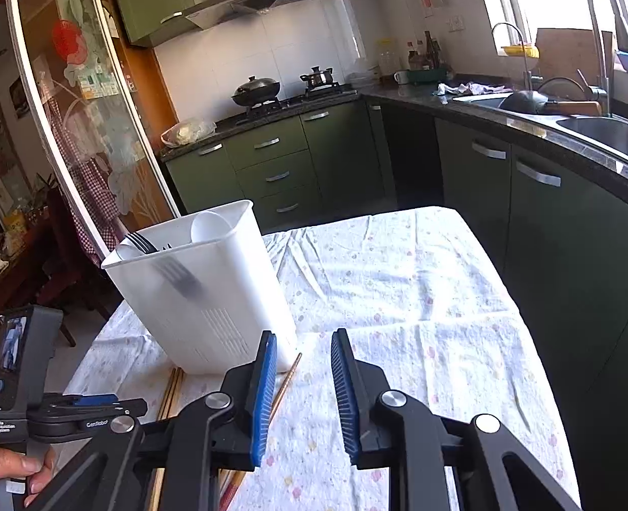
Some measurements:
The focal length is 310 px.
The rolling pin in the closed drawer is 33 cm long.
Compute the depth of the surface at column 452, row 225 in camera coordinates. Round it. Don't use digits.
Forty-three centimetres.
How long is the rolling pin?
The rolling pin is 33 cm long.
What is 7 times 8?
7 times 8 is 56.
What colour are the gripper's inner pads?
Blue
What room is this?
This is a kitchen with a stove, a sink and fitted cabinets.
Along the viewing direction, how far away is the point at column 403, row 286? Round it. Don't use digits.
Thirty-five centimetres.
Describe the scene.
A gripper with two dark jaws reaches over a cloth-covered table where a tilted white container holds some utensils, with wooden sticks lying nearby. Behind it are green cabinets, a dark countertop, two pots on a stove and a sink. Part of a hand and another device show at the left edge.
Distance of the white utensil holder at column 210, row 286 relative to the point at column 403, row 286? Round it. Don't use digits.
Twenty-two centimetres.
